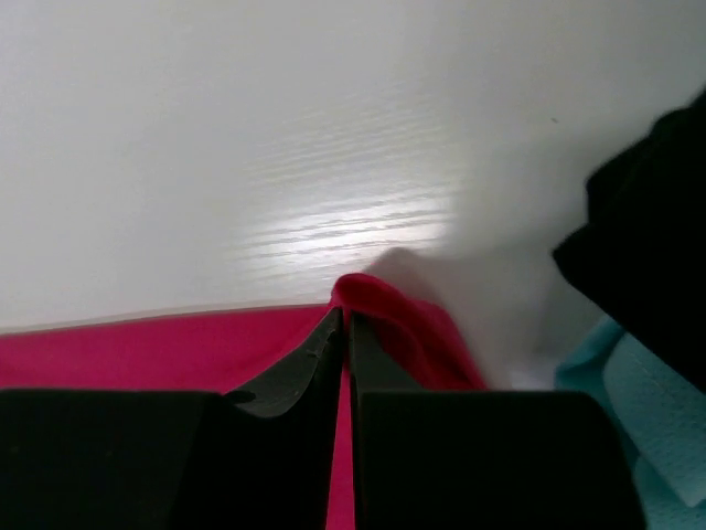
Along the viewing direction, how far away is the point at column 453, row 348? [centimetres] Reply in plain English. The distance from the camera to the point at column 453, row 348 is 13.6 centimetres.
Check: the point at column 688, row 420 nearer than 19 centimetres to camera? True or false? True
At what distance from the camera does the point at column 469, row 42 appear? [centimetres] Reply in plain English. From the lens, the point at column 469, row 42 is about 12.3 centimetres away.
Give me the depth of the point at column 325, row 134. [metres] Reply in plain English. The camera is separated from the point at column 325, row 134 by 0.145 metres.
